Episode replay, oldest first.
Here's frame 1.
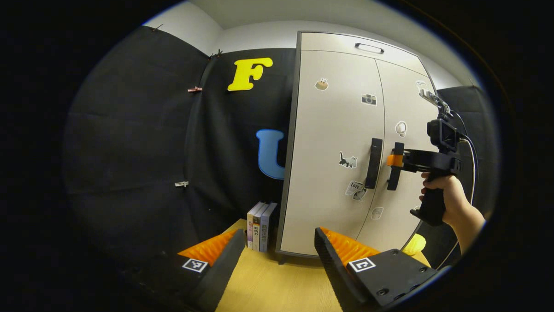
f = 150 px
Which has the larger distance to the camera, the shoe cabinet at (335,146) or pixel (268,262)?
pixel (268,262)
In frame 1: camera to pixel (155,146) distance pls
approx. 65.1 cm
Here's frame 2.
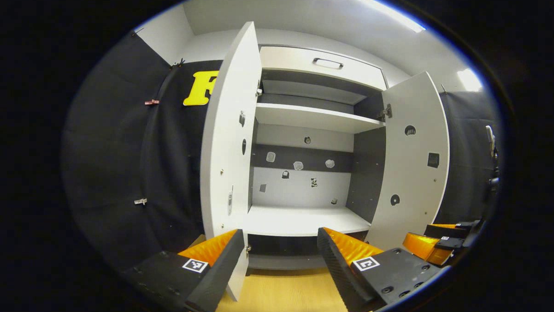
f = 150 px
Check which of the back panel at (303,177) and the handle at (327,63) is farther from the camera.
the back panel
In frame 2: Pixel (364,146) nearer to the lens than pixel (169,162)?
yep
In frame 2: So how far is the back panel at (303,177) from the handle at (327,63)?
approx. 48.0 cm
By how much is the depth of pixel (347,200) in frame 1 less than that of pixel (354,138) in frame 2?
19.6 cm
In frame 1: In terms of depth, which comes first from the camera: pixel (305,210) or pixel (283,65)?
pixel (305,210)
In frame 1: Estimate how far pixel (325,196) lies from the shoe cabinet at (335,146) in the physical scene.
approx. 16.5 cm
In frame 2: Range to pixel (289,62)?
approx. 33.0 cm
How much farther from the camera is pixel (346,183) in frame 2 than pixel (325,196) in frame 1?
18.2 cm
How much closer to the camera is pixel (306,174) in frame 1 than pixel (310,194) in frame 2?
17.0 cm
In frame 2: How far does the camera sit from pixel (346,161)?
approx. 58.1 cm
